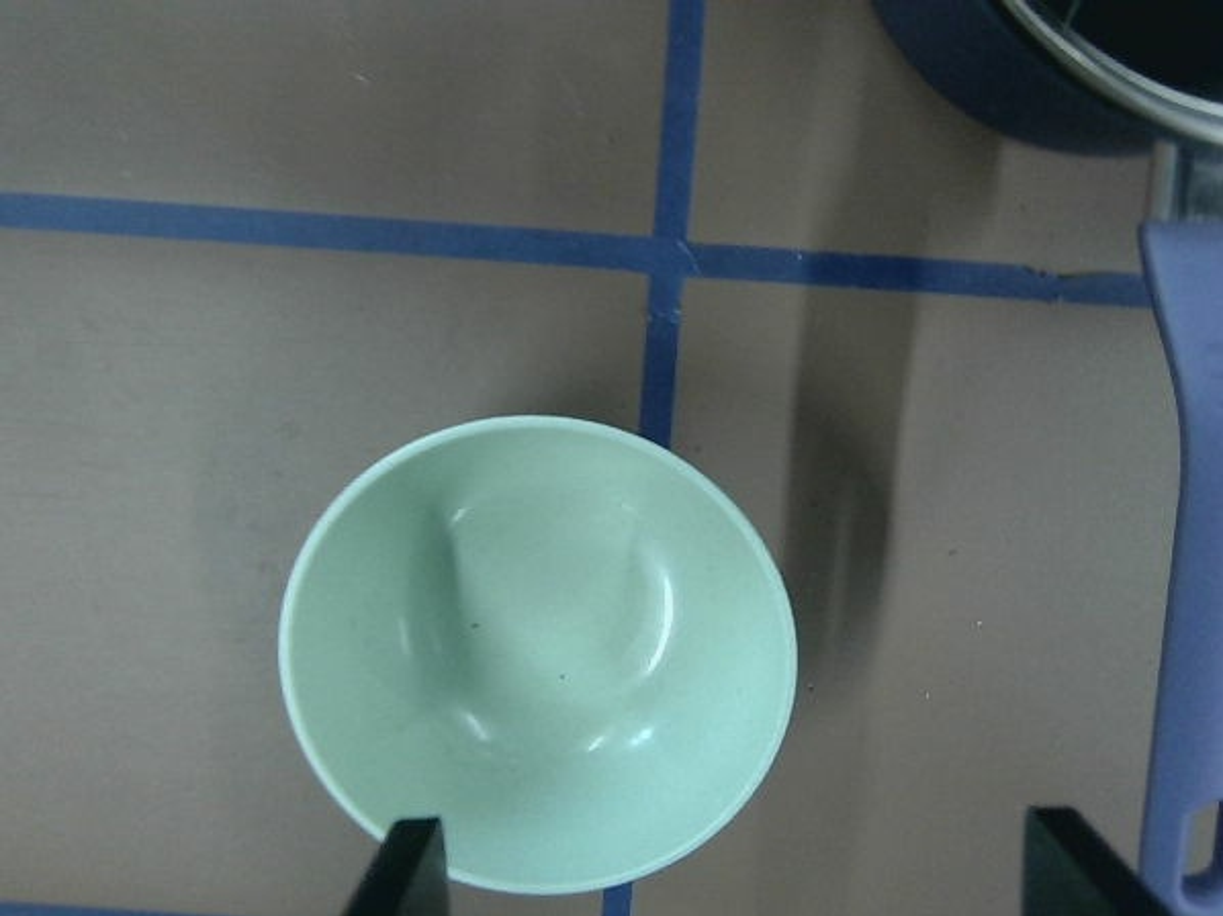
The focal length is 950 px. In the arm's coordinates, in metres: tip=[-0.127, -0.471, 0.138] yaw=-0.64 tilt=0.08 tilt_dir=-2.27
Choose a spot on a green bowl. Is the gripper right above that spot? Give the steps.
Green bowl: at (538, 632)
Going straight down, the gripper lands at: (701, 609)
Error right in the image ≈ -0.051 m
Error up in the image ≈ -0.012 m
Image right, in the arm's axes = (cos(yaw), sin(yaw)) = (cos(-0.64), sin(-0.64)) = (0.802, -0.597)
Image up, in the arm's axes = (-sin(yaw), cos(yaw)) = (0.597, 0.802)
Move = error right × image right + error up × image up = -0.051 × (0.802, -0.597) + (-0.012) × (0.597, 0.802) = (-0.048, 0.021) m
New position = tip + move = (-0.127, -0.471) + (-0.048, 0.021) = (-0.175, -0.450) m
Distance to move = √((-0.048)² + 0.021²) = 0.052 m
Lined up (within 0.02 m)? 0.052 ≥ 0.02, so no
